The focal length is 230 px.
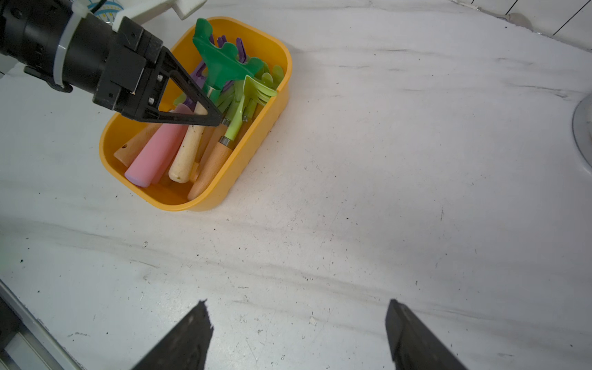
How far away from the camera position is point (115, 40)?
18.6 centimetres

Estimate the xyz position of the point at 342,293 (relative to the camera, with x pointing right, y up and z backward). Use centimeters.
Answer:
(5.4, -12.0, -27.3)

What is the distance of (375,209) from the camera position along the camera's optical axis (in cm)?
30.0

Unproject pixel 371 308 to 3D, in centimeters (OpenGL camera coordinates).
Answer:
(8.7, -13.3, -26.7)

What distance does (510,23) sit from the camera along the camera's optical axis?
0.38m

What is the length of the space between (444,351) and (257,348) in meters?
0.25

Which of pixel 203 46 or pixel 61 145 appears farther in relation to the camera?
pixel 61 145

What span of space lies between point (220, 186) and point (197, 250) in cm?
8.8

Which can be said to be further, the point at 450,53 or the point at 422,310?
the point at 450,53

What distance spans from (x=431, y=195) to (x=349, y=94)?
0.18 metres

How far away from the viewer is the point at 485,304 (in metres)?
0.26

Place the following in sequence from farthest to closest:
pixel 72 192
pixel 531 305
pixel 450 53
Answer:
1. pixel 450 53
2. pixel 72 192
3. pixel 531 305

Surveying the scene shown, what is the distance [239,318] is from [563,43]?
0.61 meters

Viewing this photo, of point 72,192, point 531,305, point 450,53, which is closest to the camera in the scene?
point 531,305

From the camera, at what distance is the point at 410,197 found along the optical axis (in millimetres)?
301

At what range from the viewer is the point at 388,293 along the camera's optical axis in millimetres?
270

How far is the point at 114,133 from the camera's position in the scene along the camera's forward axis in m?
0.29

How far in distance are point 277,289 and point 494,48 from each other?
0.47 meters

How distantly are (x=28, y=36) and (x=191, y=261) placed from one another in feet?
0.77

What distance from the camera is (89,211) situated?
32.5 cm

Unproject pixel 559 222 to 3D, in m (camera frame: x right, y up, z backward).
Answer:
(0.327, -0.043, -0.281)

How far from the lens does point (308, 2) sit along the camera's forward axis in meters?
0.42

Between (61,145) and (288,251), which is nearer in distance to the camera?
(288,251)
